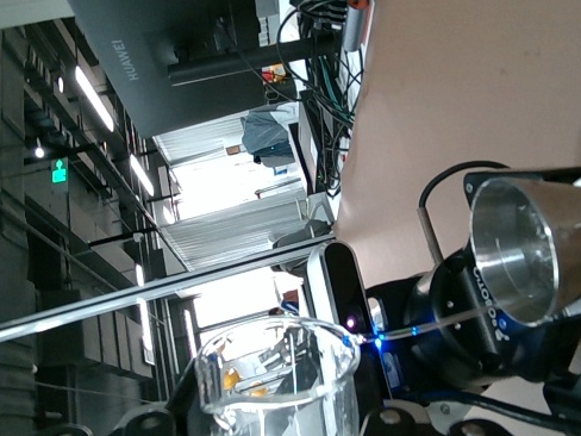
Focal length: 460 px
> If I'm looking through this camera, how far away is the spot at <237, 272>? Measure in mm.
It's about 1380 millimetres away.
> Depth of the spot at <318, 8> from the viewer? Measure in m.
Looks like 0.703 metres.
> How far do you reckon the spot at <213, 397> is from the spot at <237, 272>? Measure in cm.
They're about 124.8 centimetres apart.
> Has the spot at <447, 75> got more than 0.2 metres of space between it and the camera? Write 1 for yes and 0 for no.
1
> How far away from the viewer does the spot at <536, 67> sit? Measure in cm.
33.3 centimetres, roughly.
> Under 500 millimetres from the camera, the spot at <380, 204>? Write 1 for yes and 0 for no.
0
